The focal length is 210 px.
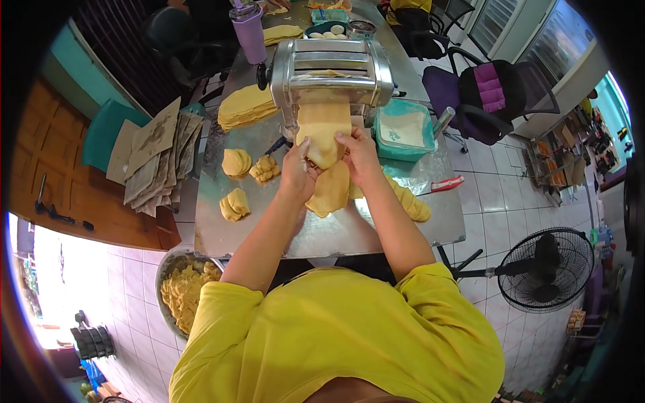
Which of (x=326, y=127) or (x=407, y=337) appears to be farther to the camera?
(x=326, y=127)

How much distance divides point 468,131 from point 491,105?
7.74 inches

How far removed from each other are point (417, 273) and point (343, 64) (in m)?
0.42

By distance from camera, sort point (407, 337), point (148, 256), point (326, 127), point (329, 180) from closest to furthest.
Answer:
point (407, 337) → point (326, 127) → point (329, 180) → point (148, 256)

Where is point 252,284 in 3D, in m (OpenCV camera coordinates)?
(-0.123, 0.135, 0.313)

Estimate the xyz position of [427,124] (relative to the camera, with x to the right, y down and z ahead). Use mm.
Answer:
(255, -199, 447)

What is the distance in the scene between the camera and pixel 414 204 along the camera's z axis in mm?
438

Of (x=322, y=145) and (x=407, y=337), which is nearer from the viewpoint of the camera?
(x=407, y=337)

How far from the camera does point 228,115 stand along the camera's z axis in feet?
1.63

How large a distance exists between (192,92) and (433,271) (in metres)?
1.93

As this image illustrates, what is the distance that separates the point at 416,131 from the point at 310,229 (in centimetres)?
37.1

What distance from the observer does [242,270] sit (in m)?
0.31

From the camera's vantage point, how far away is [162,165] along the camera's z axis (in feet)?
1.92

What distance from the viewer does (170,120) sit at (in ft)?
2.06

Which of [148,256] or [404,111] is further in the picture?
[148,256]

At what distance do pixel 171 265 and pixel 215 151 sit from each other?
51.6 centimetres

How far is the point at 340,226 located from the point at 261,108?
0.39 metres

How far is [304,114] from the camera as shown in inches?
14.64

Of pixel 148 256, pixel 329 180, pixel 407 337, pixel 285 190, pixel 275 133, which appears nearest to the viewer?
pixel 407 337

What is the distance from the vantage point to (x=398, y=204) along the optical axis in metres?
0.35

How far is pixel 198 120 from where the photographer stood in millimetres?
743

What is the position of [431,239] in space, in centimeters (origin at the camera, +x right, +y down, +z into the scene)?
(25.9, 8.9, 45.4)

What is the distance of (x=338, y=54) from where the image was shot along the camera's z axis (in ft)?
1.08
